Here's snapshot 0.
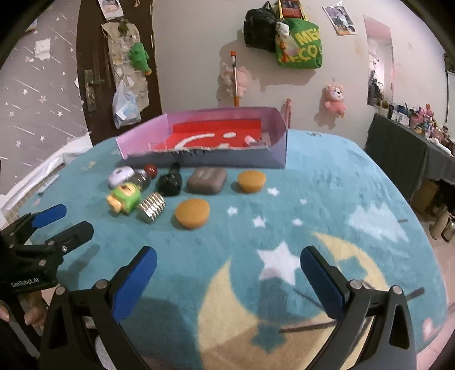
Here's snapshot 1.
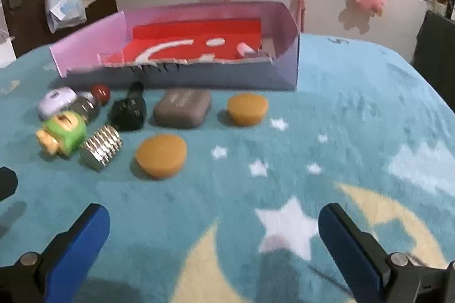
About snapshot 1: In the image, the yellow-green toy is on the left.
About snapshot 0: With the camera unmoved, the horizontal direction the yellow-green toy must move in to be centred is right.
